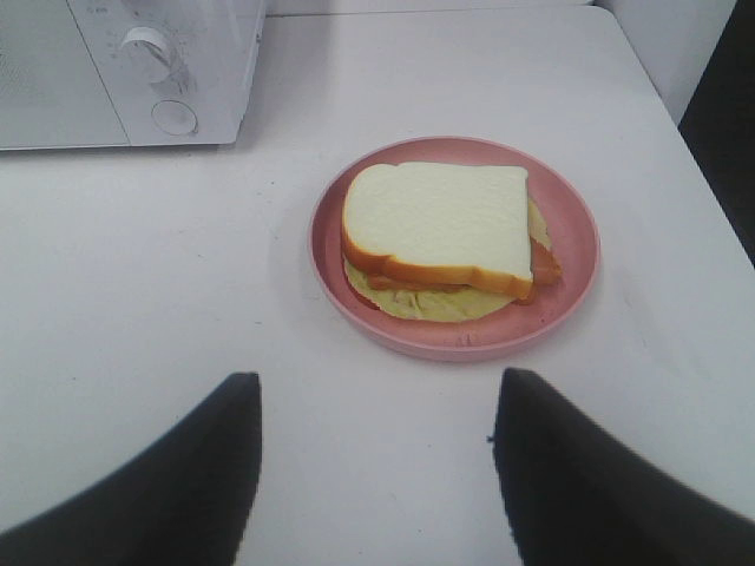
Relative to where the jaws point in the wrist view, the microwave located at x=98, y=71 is 4.6 cm up.
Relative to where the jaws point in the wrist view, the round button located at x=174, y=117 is 0.8 cm up.
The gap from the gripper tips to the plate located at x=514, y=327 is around 30.2 cm.
